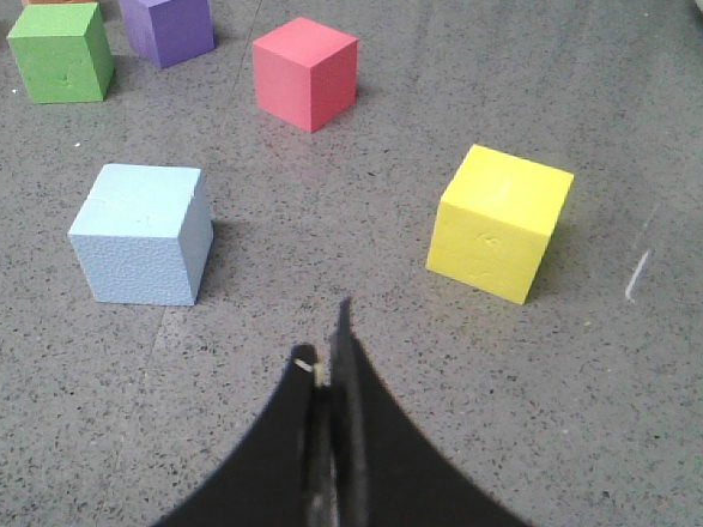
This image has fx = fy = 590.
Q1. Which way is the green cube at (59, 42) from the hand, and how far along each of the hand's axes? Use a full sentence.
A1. Using the gripper's own axes, the move from the fingertips to the green cube at (59, 42) is 21.0 centimeters to the left, 4.2 centimeters up and 39.3 centimeters forward.

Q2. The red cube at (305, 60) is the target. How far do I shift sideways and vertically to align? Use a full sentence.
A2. Lining the jaws up with the red cube at (305, 60) requires a translation of 1.4 centimeters to the left and 3.1 centimeters up.

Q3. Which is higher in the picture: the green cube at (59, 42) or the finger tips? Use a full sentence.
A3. In the picture, the green cube at (59, 42) appears higher than the finger tips.

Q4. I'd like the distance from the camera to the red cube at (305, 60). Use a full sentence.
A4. The red cube at (305, 60) lies at roughly 44.8 centimeters from the camera.

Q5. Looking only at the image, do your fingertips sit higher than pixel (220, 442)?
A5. Yes.

